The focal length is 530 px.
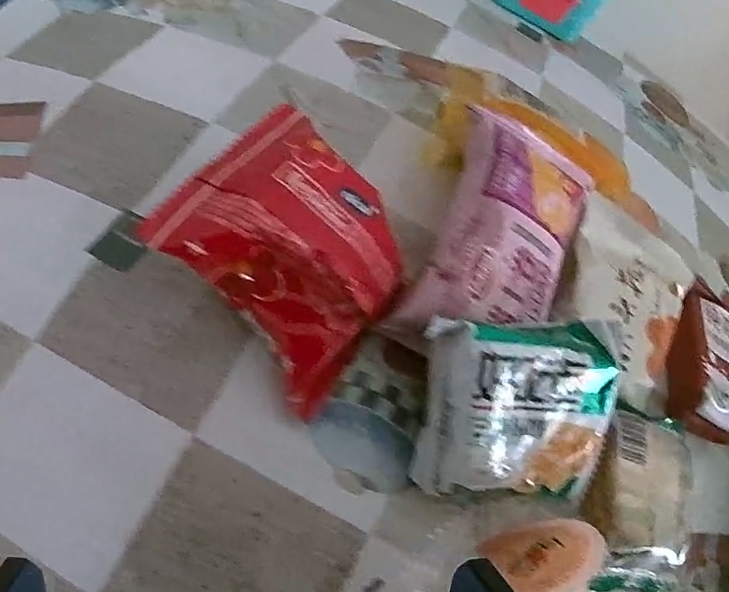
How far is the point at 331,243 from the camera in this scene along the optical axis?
0.496ft

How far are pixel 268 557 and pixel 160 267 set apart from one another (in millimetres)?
108

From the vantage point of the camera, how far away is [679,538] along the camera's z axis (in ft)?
0.558

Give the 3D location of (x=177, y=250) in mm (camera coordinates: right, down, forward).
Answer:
(-50, -14, 137)

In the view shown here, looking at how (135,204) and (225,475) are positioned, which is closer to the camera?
(225,475)

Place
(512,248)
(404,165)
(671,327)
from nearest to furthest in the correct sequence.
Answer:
(512,248) → (671,327) → (404,165)

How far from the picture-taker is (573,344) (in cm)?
15.9

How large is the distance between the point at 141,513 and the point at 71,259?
0.318 ft

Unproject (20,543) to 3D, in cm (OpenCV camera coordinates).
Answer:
(-10.4, 7.3, 12.1)

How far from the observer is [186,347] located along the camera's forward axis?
16.8cm

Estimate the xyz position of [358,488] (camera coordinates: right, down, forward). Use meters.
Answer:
(-0.001, 0.062, 0.163)

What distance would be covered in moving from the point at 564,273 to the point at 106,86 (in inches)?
8.67

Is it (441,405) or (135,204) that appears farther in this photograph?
(135,204)

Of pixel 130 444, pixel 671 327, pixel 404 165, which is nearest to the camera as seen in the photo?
pixel 130 444

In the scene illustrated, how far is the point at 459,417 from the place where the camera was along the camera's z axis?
0.487ft

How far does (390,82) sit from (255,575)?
0.242 meters

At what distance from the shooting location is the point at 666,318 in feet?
0.670

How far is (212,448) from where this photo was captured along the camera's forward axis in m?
0.155

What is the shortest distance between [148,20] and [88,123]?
9.3 centimetres

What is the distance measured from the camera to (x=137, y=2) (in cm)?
25.9

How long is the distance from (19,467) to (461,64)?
0.307m

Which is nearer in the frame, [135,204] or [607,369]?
[607,369]

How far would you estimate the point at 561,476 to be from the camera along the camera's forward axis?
0.164m
